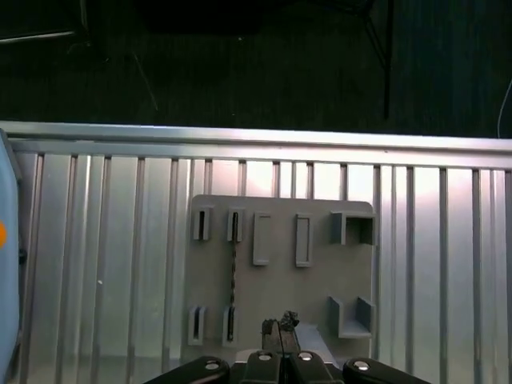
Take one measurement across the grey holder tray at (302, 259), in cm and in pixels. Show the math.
Real size ≈ 20.9 cm
Opposite edges: (185, 277), (370, 285)
Size in the image = √((370 − 185)² + (285 − 277)²) = 185 px
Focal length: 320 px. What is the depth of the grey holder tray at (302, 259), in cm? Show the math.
Distance from the camera = focal length × real size ÷ size in the image = 320 × 20.9 ÷ 185 = 36.2 cm
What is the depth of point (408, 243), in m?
0.371
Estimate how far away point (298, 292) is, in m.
0.356
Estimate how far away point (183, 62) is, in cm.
119.9
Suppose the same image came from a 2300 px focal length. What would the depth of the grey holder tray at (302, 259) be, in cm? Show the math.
Distance from the camera = focal length × real size ÷ size in the image = 2300 × 20.9 ÷ 185 = 259.8 cm
